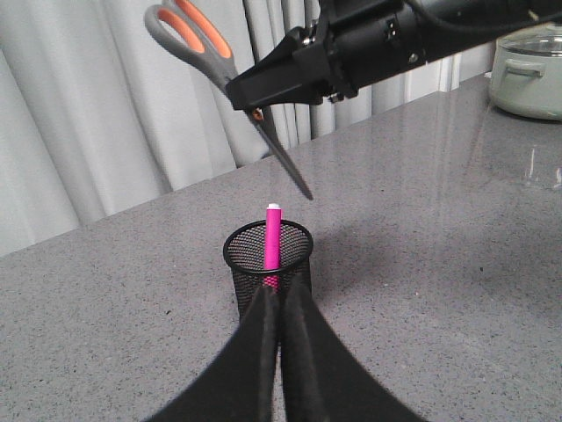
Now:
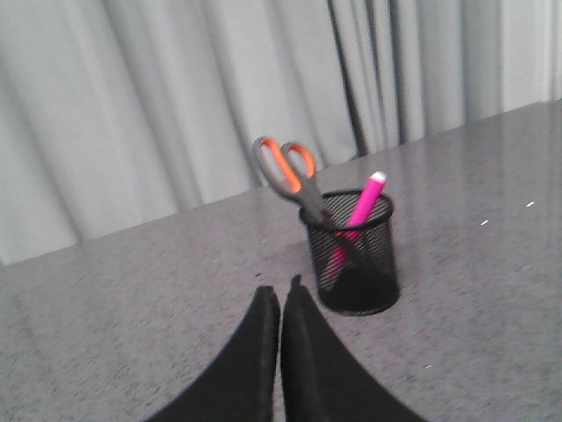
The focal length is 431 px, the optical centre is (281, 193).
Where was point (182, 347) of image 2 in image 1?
[87, 412]
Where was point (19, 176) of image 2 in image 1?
out of view
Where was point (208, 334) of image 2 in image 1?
[116, 393]
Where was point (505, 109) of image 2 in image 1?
[407, 99]
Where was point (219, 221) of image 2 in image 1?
[125, 240]
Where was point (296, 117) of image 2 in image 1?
[205, 120]
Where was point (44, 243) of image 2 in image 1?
out of view
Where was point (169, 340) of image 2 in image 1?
[74, 403]
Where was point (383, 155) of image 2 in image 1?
[294, 153]
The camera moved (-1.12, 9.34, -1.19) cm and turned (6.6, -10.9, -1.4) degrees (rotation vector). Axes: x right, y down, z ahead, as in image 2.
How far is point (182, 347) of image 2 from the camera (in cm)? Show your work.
In image 1: (87, 412)
Lens distortion: small
With the camera's turn undone = (87, 412) rotated by (-6.6, 10.9, 1.4) degrees = (164, 457)
Shift in y = 457 - 347 = 110 px
Pixels from centre = 457 - 193 = 264 px
Depth = (focal length * move down - pixels from centre * move ahead) / shift = (431 * 9.34 - 264 * (-1.19)) / 110 = (4025.54 - (-314.16)) / 110 = 4339.7 / 110 = 39.5 cm
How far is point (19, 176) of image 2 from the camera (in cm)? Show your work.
In image 1: out of view, so can't triangulate
Estimated depth ≈ 58.8 cm
